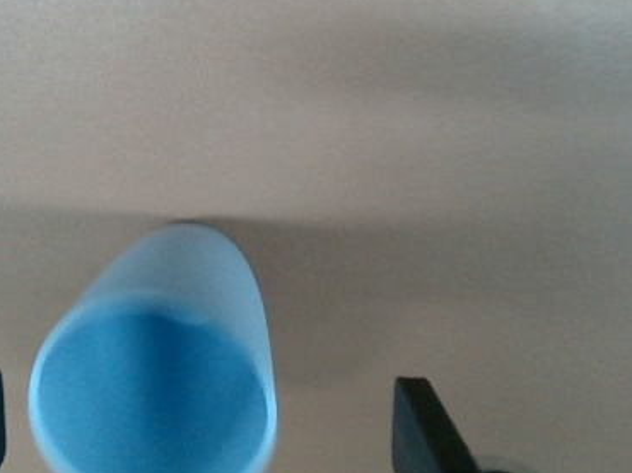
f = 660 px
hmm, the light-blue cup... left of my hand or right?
left

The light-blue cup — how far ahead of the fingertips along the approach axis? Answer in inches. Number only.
3.9

